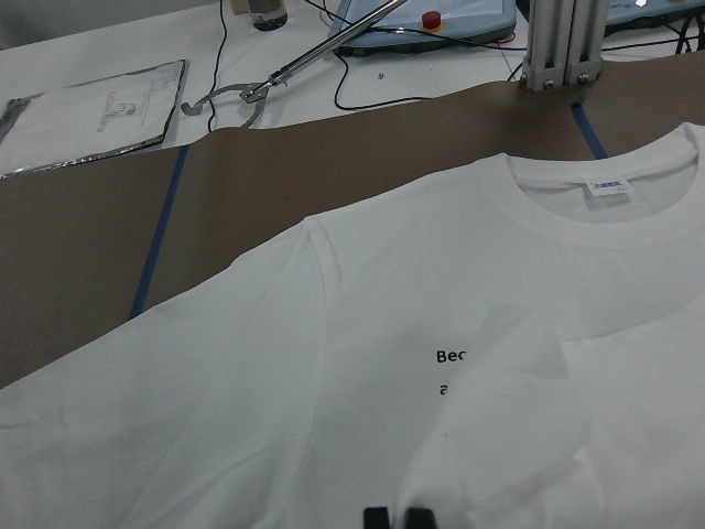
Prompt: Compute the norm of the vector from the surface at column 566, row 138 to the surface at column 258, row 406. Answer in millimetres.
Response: 346 millimeters

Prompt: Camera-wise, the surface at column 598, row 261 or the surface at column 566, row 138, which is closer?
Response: The surface at column 598, row 261

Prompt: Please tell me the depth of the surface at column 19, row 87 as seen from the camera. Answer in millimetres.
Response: 1009 millimeters

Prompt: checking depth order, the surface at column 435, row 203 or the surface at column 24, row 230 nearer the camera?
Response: The surface at column 435, row 203

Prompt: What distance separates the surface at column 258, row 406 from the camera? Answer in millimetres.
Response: 338 millimeters

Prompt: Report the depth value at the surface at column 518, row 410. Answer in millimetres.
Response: 246 millimeters

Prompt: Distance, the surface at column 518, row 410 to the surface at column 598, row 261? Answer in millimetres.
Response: 166 millimeters

